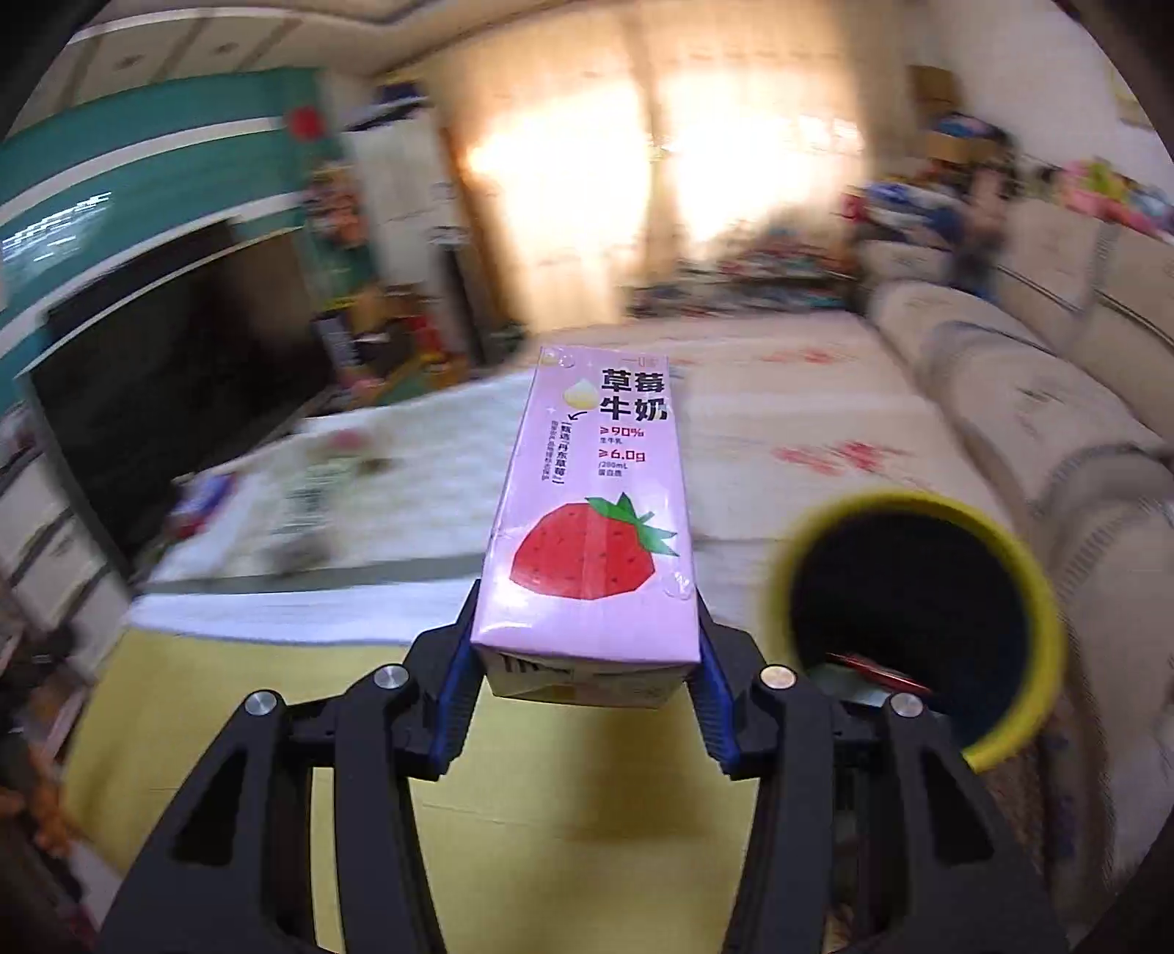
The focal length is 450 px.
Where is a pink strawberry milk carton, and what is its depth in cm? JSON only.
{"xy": [588, 597], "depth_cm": 9.6}
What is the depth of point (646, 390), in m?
0.141
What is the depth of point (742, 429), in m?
1.278
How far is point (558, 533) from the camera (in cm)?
10.6
